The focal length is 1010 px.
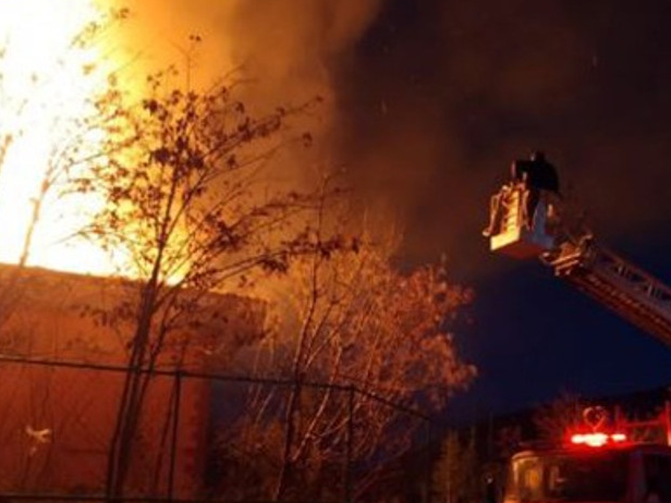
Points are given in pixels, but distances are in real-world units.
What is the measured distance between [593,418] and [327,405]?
5.40 meters

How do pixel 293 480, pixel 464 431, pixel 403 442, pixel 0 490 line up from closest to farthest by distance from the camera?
pixel 0 490 < pixel 293 480 < pixel 403 442 < pixel 464 431

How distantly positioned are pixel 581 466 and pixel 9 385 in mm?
7579

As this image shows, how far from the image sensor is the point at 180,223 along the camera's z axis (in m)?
13.0

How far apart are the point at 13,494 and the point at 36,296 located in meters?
4.52

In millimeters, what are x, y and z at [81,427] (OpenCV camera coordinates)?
(-3633, 2527, 14955)

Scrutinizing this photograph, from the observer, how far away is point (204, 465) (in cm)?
1718

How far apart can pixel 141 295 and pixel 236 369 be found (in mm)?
3653

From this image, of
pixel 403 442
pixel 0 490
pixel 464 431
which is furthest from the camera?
pixel 464 431

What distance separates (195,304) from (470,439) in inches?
1386

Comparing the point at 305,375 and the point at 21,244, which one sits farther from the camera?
the point at 305,375

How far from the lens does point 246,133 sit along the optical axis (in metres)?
13.2

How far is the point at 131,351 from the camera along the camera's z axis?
13.6m

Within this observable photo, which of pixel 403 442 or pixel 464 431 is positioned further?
pixel 464 431

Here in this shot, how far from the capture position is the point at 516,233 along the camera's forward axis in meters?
15.5

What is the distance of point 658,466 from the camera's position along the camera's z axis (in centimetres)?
1253

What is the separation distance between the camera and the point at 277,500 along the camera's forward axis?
12.2 meters

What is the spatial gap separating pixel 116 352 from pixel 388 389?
5323mm

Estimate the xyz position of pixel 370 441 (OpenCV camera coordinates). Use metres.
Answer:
(0.67, 3.51, 18.75)

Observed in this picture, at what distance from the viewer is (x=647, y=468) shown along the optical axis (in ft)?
40.7

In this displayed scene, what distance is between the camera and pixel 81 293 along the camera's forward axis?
15.0 metres

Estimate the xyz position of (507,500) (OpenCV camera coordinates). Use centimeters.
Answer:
(230, 333, 1340)

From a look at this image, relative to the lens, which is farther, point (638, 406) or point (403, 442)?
point (638, 406)
